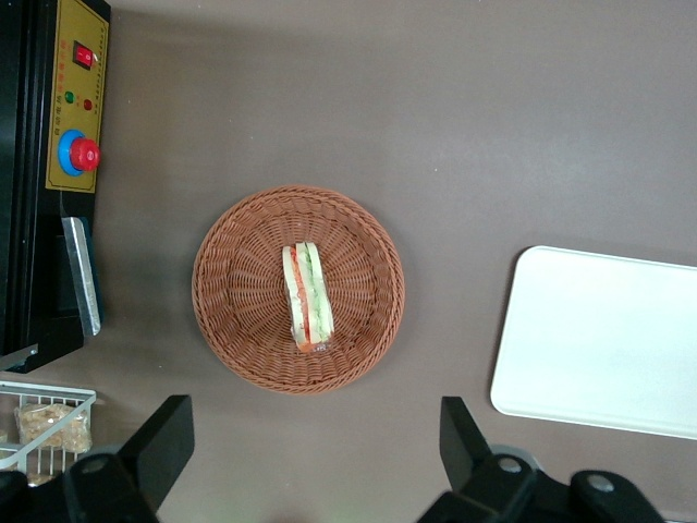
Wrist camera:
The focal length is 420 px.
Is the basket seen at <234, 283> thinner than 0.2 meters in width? No
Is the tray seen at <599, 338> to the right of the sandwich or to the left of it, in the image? right
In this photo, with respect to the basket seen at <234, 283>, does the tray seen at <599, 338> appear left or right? right
